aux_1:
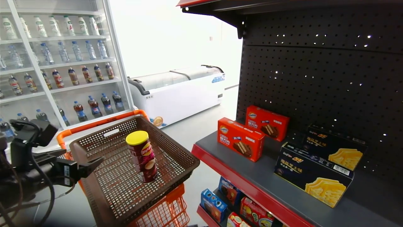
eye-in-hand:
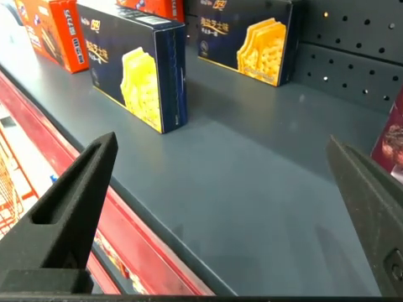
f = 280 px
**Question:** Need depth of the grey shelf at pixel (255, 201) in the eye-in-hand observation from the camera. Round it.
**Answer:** It's roughly 8in from the lens.

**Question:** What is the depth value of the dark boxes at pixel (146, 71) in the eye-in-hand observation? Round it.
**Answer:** Around 9in.

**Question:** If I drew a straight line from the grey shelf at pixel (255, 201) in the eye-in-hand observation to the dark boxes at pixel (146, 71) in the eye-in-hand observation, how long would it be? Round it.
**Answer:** My estimate is 5in.

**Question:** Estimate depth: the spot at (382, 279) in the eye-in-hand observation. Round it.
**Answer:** Maybe 3in.

